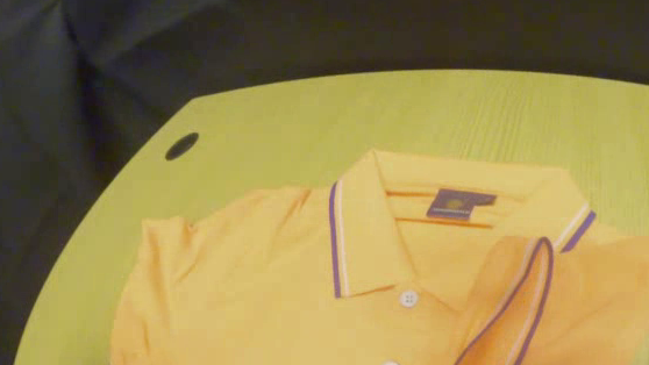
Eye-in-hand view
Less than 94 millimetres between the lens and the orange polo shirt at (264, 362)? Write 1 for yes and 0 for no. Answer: 0
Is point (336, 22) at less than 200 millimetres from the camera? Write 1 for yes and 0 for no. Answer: 0
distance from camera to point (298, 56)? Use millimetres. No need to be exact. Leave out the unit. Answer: 492
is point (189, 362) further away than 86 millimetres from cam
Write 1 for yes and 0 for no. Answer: 1
